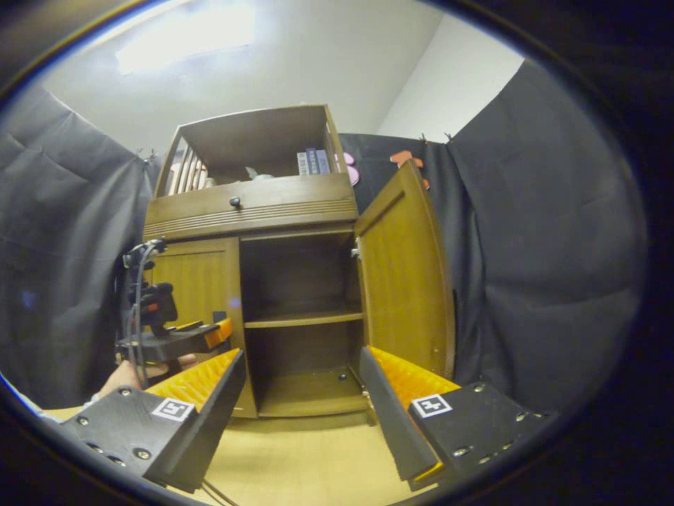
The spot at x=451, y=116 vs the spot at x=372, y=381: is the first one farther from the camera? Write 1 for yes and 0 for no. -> 1
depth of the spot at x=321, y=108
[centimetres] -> ~69.7cm
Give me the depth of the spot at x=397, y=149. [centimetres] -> ~116.8cm
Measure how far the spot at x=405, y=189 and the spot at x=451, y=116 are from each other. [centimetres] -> ~158.1cm
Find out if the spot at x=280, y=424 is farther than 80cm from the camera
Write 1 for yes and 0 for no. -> 0
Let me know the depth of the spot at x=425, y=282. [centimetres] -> ~26.4cm
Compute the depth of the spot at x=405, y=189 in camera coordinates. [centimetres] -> ~29.2cm
